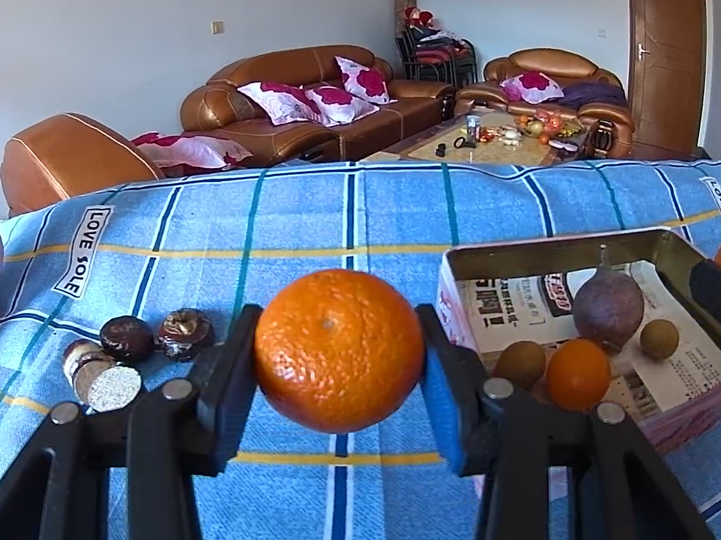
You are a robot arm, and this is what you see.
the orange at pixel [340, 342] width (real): 1.7 in.
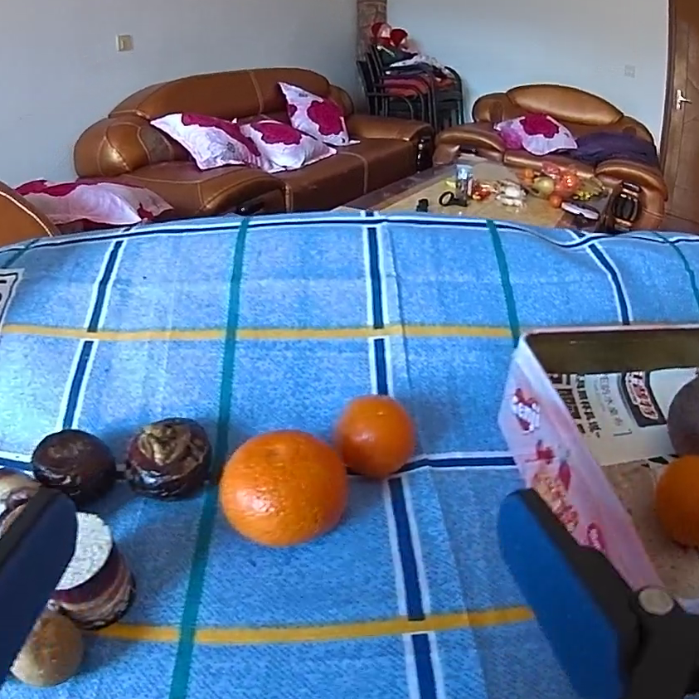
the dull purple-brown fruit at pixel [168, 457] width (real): 1.4 in.
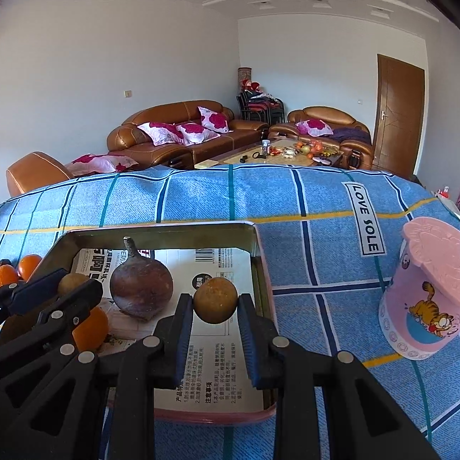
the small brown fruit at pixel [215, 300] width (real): 1.0 in.
